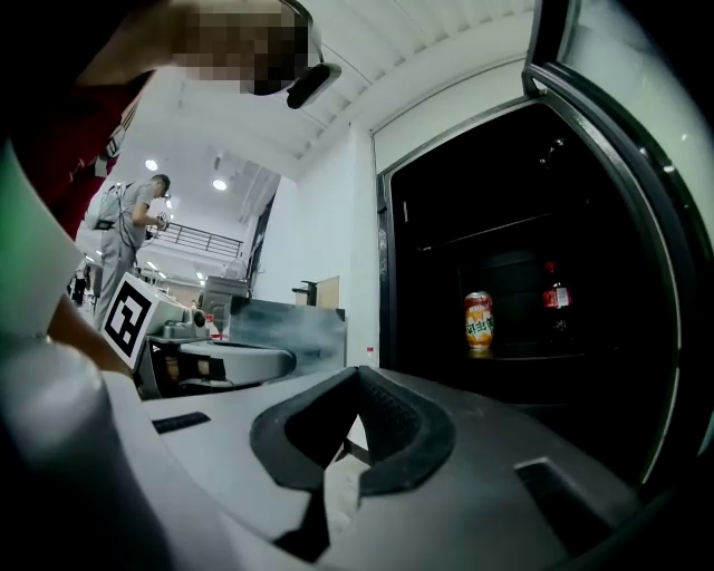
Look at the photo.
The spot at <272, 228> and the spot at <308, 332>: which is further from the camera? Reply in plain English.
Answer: My answer is the spot at <272, 228>.
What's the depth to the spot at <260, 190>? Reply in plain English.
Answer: Maybe 447.1 cm.
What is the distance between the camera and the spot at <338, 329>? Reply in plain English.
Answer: Depth: 81.4 cm.
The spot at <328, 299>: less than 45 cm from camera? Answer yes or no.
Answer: no
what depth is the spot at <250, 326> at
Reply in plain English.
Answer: Somewhere near 53.4 cm.
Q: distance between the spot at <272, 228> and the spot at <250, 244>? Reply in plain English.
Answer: 365.9 cm or so.
